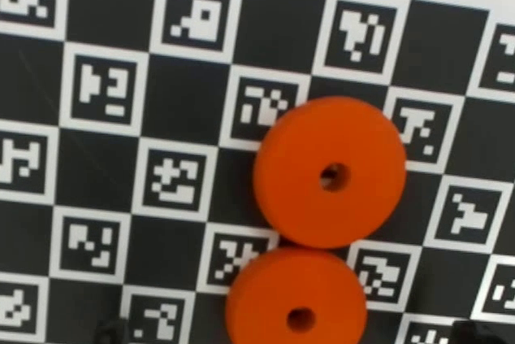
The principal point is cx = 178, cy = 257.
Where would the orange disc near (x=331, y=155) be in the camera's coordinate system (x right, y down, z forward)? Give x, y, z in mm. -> 37, -24, 142
